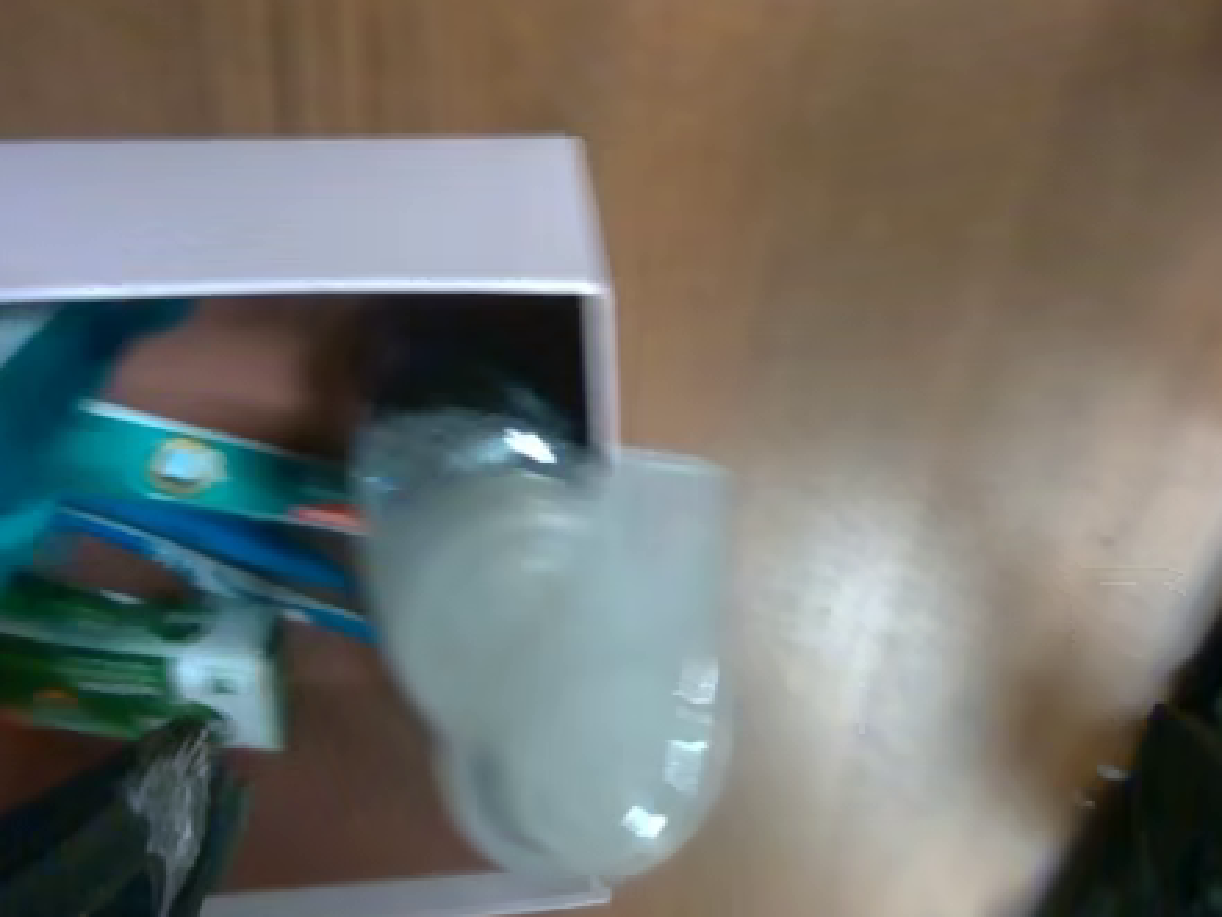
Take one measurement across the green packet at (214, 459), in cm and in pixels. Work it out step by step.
Actual span ≈ 2.1 cm
Endpoints: (208, 507), (218, 433)
Span in pixels = sqrt((218 - 208)^2 + (507 - 433)^2) = 75 px
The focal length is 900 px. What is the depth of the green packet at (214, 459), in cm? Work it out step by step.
Depth = focal length * actual span / span in pixels = 900 * 2.1 / 75 = 25.2 cm
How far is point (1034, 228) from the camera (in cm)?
25.8
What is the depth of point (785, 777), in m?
0.393
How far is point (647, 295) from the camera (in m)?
0.255
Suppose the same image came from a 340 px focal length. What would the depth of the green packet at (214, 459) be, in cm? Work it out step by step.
Depth = focal length * actual span / span in pixels = 340 * 2.1 / 75 = 9.5 cm
